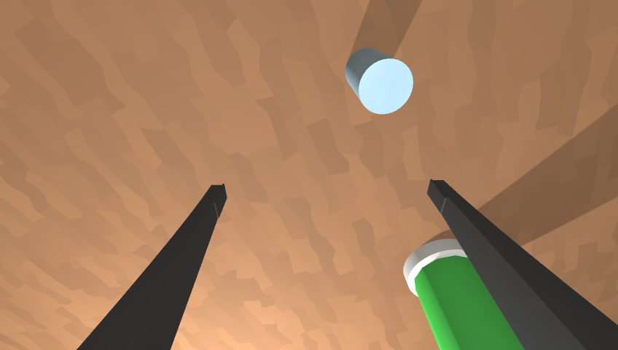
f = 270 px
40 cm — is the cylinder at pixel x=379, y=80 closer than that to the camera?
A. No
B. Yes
B

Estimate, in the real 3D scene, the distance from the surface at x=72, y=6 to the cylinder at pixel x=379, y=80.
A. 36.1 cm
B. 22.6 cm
B

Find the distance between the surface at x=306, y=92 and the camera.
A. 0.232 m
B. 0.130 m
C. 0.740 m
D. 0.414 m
A

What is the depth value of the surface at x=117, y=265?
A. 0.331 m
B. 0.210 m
A

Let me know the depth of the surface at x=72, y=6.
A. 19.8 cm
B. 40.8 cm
A

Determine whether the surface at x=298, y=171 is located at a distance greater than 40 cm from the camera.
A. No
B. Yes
A

